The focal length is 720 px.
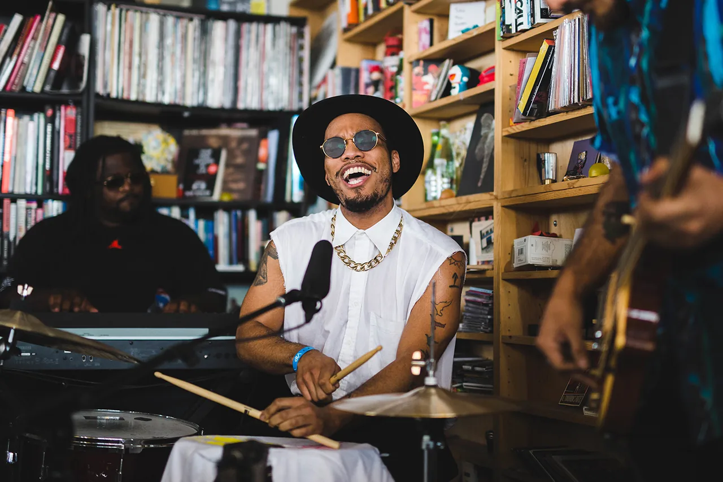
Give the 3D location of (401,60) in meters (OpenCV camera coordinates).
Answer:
(0.19, -0.88, 3.50)

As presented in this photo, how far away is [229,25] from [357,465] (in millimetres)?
3049

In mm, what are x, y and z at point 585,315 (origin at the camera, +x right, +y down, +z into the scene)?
(770, 256, 2477)

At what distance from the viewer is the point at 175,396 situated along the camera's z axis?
8.55 feet

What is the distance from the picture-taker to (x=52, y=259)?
128 inches

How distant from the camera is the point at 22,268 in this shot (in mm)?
3188

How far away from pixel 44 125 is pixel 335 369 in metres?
2.46

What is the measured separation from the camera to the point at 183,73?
12.6 ft

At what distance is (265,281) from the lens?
2299mm

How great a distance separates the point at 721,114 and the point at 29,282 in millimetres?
3017

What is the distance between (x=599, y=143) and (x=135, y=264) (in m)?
2.47

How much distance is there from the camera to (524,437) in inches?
111

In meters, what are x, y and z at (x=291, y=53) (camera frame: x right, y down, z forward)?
(-0.39, -1.05, 4.02)

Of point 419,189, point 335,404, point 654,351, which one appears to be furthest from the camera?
point 419,189

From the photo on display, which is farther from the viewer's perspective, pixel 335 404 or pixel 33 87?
pixel 33 87

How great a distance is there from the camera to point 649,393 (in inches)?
41.3

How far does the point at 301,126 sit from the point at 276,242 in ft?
1.41

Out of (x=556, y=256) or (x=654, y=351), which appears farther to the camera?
(x=556, y=256)

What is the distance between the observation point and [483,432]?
316 cm

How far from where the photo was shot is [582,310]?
117 cm

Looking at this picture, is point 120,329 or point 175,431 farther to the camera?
point 120,329

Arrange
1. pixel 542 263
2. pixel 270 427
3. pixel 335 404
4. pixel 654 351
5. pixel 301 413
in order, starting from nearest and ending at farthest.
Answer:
pixel 654 351
pixel 335 404
pixel 301 413
pixel 270 427
pixel 542 263

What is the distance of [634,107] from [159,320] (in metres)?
1.76
